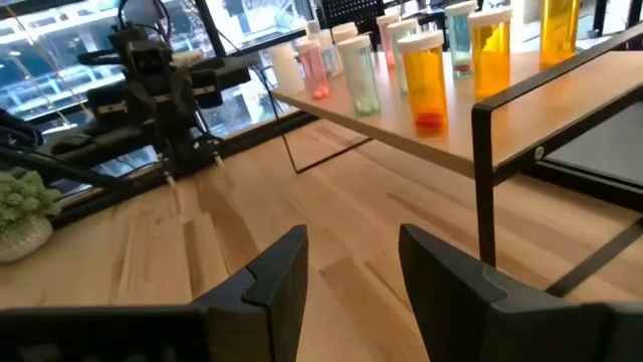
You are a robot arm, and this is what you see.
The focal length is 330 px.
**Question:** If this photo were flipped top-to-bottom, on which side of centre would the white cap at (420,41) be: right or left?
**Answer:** Right.

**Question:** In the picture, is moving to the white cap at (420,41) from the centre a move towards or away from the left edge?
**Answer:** Away from.

